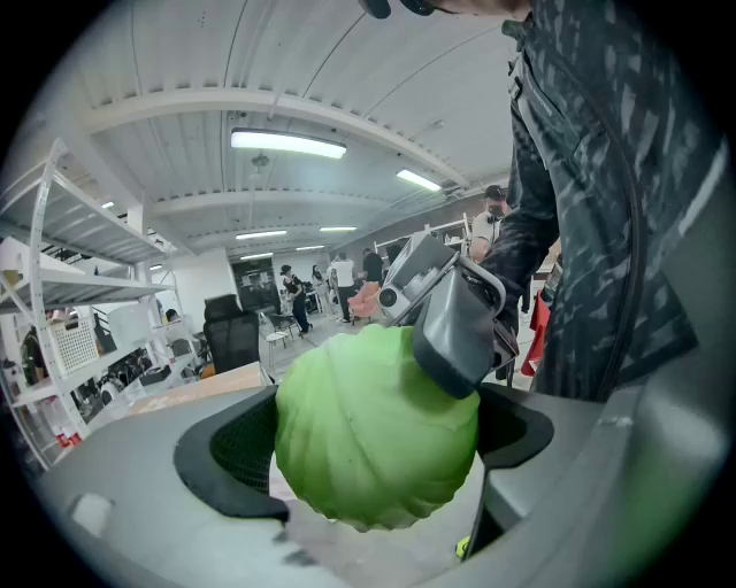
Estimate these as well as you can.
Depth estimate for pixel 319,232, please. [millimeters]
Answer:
5136 millimeters
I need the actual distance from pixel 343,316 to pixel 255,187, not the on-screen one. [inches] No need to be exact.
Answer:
125 inches
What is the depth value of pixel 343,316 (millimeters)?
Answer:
4037 millimeters
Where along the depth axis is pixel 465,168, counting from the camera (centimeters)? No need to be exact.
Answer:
287 centimeters
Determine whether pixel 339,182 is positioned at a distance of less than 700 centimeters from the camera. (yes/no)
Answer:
yes
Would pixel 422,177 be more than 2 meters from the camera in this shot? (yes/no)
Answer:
yes
